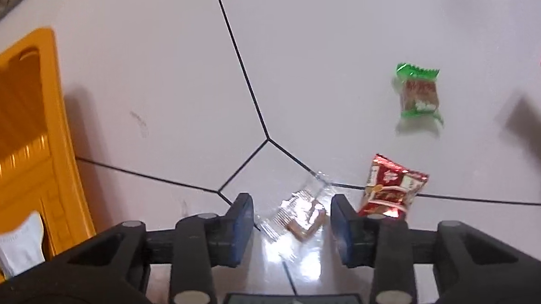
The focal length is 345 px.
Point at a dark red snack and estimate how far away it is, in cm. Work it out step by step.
Position in the image: (392, 188)
Edge pixels: (365, 183), (413, 198)
Apparent size = √((413 − 365)² + (198 − 183)²) = 50 px
Actual size ≈ 2.8 cm
Distance = focal length × actual size ÷ apparent size = 345 × 2.8 ÷ 50 = 19.3 cm
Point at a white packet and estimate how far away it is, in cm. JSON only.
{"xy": [18, 247], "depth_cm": 15.0}
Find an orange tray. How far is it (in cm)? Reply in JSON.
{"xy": [2, 149], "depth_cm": 18.9}
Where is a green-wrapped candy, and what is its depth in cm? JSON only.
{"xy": [418, 98], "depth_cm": 20.5}
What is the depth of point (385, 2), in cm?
26.9
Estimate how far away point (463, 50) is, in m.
0.24
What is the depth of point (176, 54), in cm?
24.4
